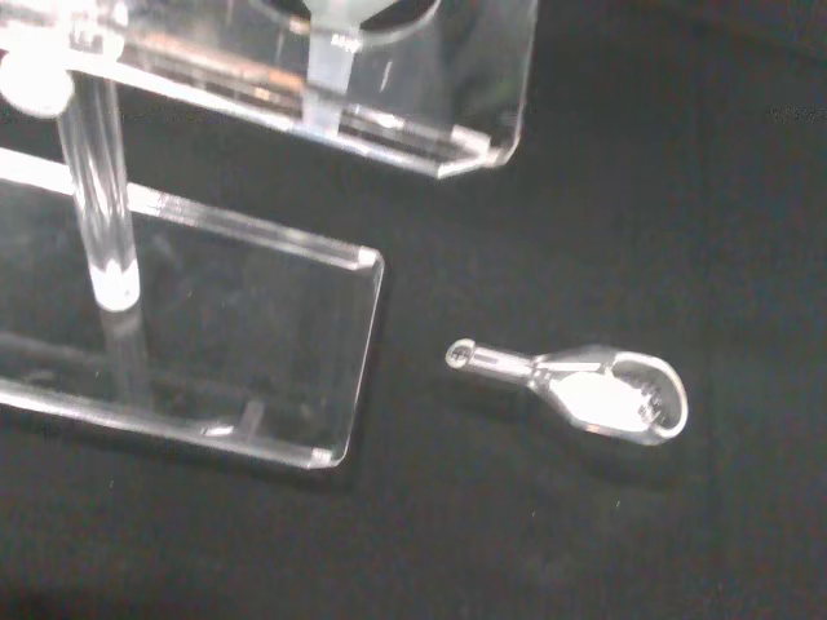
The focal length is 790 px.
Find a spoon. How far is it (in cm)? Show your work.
Location: (602, 393)
Opposite edges: (446, 353), (687, 410)
Size in pixels = sqrt((687 - 446)^2 + (410 - 353)^2) = 248 px
True size: about 10.4 cm
Distance from the camera = focal length * true size / size in pixels = 790 * 10.4 / 248 = 33.1 cm
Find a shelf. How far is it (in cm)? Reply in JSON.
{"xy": [439, 111], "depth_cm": 15.4}
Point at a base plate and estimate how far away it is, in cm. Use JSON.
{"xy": [244, 342], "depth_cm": 31.3}
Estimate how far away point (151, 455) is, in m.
0.29
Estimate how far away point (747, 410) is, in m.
0.36
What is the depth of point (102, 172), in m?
0.23
